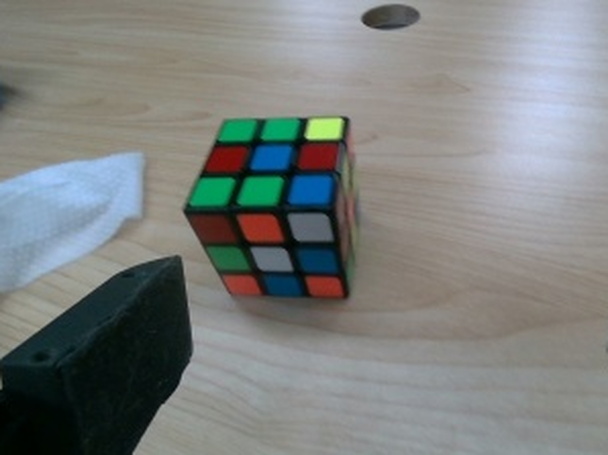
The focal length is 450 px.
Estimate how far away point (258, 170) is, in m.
0.17
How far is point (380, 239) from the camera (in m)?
0.22
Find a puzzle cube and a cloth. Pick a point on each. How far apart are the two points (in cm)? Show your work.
Puzzle cube: pixel (272, 207), depth ≈ 15.8 cm
Cloth: pixel (21, 225), depth ≈ 22.8 cm
Gap across the image ≈ 14.5 cm
Depth gap = 22.8 - 15.8 = 7.0 cm
Distance = √(gap across the image² + depth gap²) = √(14.5² + 7.0²) = 16.1 cm
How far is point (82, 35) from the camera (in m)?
0.40
